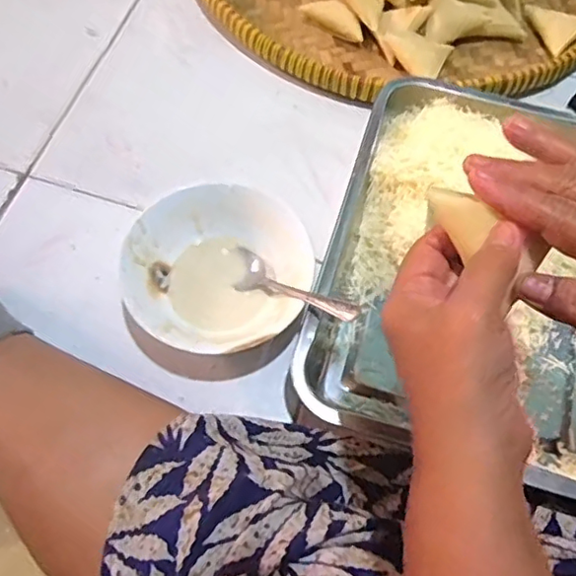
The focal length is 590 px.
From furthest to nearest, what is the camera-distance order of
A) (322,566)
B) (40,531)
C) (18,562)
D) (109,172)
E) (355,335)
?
(109,172), (355,335), (18,562), (40,531), (322,566)

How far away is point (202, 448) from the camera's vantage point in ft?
1.189

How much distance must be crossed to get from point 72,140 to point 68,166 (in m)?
0.030

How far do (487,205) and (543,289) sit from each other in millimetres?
48

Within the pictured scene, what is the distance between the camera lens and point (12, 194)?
538mm

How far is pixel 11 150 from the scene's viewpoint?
22.10 inches

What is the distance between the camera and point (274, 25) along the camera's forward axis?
64.8 centimetres

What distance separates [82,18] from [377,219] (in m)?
0.392

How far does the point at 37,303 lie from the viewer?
480mm

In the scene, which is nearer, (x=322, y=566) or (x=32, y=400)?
(x=322, y=566)

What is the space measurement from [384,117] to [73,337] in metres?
0.348

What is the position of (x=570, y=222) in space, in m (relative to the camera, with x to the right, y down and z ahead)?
(0.129, -0.030, 0.269)

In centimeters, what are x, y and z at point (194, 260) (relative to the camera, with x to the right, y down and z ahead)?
(-7.8, -2.3, 49.1)

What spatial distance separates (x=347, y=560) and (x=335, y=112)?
43.0cm

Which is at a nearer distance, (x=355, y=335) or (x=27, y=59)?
(x=355, y=335)

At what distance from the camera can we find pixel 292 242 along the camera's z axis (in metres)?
0.479

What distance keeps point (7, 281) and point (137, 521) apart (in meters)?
0.256

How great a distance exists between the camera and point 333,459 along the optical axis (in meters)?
0.417

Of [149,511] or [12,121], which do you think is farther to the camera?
[12,121]

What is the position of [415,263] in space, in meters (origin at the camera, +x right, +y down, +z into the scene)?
(0.064, -0.012, 0.296)

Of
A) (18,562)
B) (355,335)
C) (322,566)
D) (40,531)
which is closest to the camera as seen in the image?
(322,566)

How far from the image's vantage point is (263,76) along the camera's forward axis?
2.017 feet

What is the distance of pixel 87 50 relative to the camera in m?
0.615
